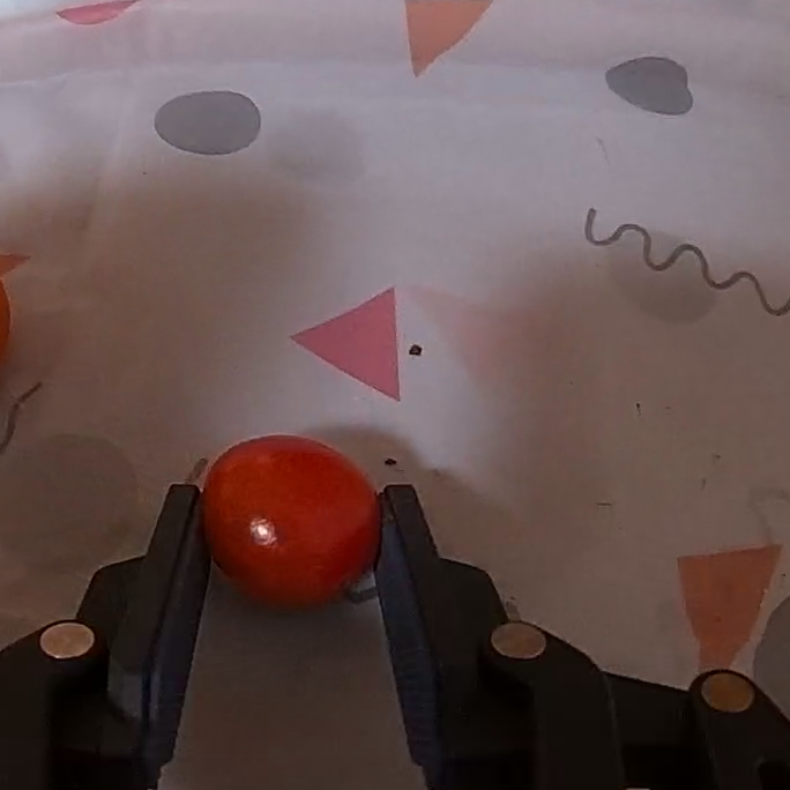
How far from the camera would you say the red tomato is? Report lengths in inches. Answer in JSON.

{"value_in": 4.2}

how wide is the red tomato, more than 0.56 inches? Answer in JSON.

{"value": true}

